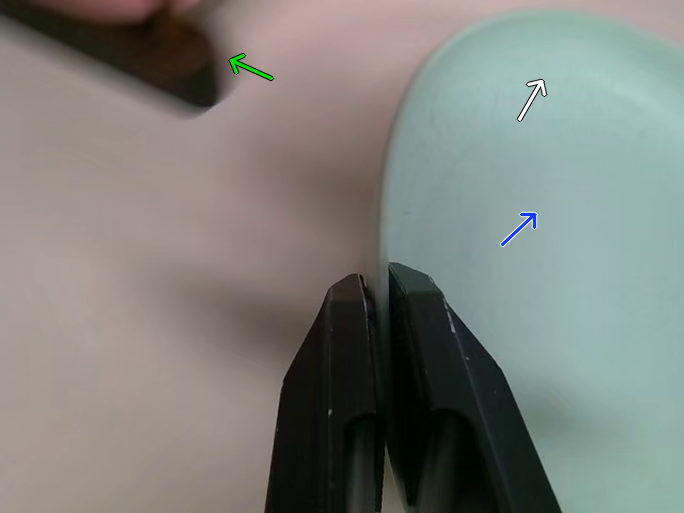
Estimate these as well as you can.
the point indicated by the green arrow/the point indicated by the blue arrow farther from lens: the point indicated by the green arrow
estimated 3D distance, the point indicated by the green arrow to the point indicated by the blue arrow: 5 inches
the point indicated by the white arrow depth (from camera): 6 inches
